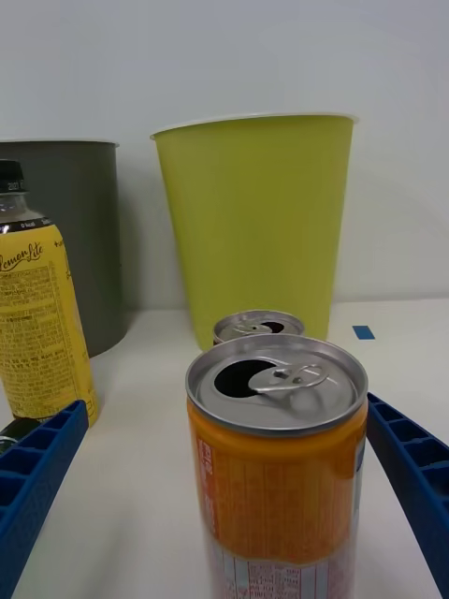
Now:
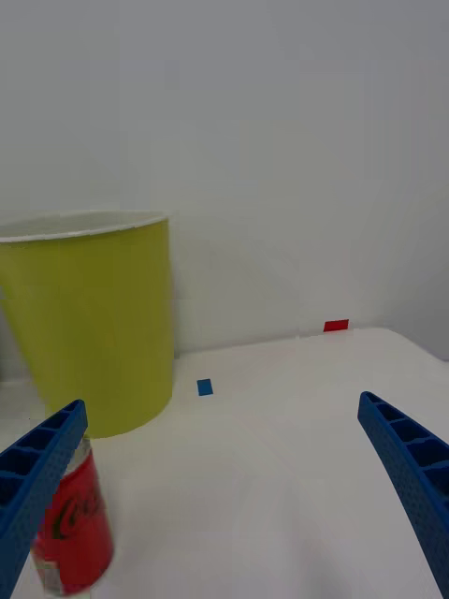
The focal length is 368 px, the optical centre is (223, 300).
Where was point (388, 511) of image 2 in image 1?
out of view
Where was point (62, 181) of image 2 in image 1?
[226, 100]
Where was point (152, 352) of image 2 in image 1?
[320, 276]
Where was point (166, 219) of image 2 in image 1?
[352, 120]
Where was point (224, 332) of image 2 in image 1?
[377, 283]
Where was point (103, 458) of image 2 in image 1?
hidden
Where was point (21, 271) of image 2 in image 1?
[205, 161]
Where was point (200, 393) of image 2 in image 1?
[359, 337]
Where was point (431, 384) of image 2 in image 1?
out of view
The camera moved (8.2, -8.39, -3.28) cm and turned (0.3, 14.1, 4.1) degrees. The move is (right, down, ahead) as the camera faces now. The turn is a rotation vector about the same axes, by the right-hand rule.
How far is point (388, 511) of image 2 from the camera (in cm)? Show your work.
Same point in image 1: out of view, so can't triangulate
Estimated depth ≈ 30.0 cm
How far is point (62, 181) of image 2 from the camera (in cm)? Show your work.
Same point in image 1: (226, 100)
Lens distortion: small
Corrected for the turn = (226, 100) rotated by (-0.3, -14.1, -4.1) degrees = (119, 99)
Parallax in y = 99 - 181 = -82 px
Pixels from centre = 99 - 300 = -201 px
Depth = (focal length * move down - pixels from centre * move ahead) / parallax = (368 * (-8.39) - (-201) * (-3.28)) / (-82) = (-3087.52 - 659.28) / (-82) = -3746.8 / (-82) = 45.7 cm
